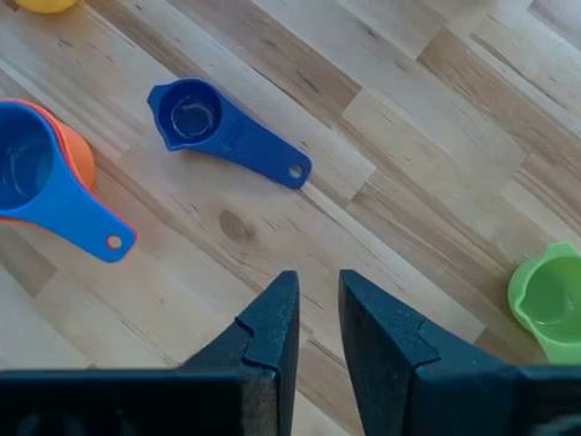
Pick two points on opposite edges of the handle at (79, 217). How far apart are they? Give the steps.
Real span ≈ 6.6 cm
Opposite edges: (43, 191), (126, 251)
Apparent span = sqrt((126 - 43)^2 + (251 - 191)^2) = 102 px
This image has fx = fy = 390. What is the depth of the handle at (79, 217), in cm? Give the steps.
Depth = focal length * real span / apparent span = 390 * 6.6 / 102 = 25.2 cm
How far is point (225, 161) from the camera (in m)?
0.318
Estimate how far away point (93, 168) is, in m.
0.311
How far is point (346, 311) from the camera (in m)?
0.093
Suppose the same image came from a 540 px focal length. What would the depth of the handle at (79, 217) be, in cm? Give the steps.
Depth = focal length * real span / apparent span = 540 * 6.6 / 102 = 34.9 cm
